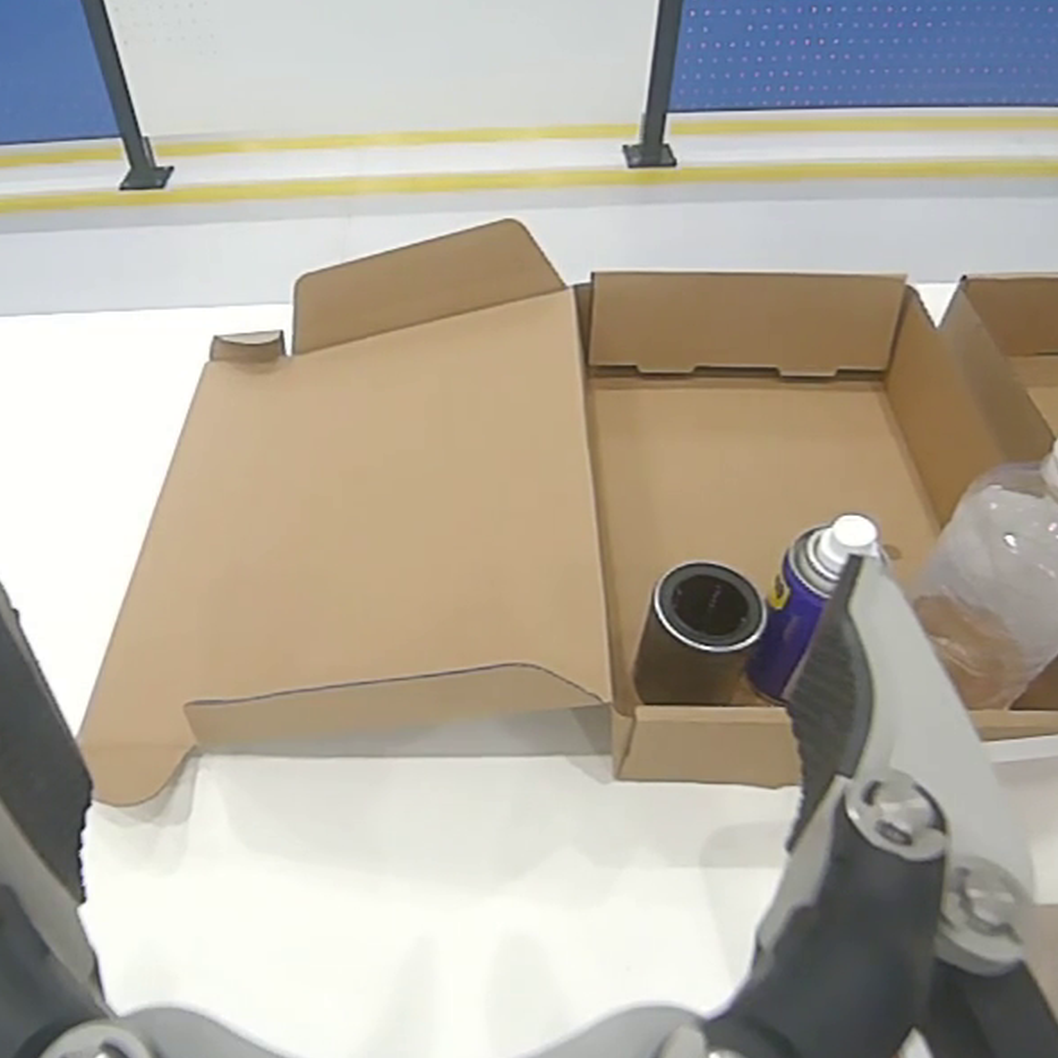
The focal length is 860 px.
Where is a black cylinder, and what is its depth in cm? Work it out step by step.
Pixel: (706, 613)
Edge pixels: (646, 623), (747, 653)
Size in pixels = sqrt((747 - 646)^2 + (653 - 623)^2) = 105 px
Real size ≈ 4.5 cm
Depth = focal length * real size / size in pixels = 860 * 4.5 / 105 = 36.9 cm
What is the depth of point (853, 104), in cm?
238.1
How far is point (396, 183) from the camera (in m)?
2.395
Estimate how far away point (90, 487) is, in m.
0.560
